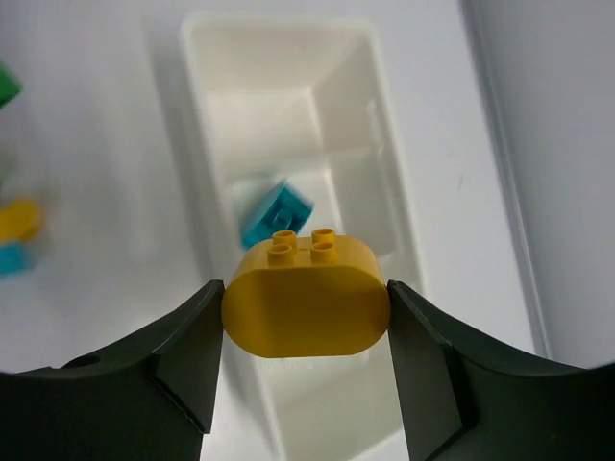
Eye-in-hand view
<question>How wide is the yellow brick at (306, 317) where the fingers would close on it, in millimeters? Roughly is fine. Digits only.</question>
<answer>57</answer>
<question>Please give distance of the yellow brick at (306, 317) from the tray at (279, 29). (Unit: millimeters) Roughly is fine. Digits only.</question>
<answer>200</answer>
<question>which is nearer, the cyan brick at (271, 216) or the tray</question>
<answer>tray</answer>
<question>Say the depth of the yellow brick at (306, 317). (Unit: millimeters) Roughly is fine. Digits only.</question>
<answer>134</answer>
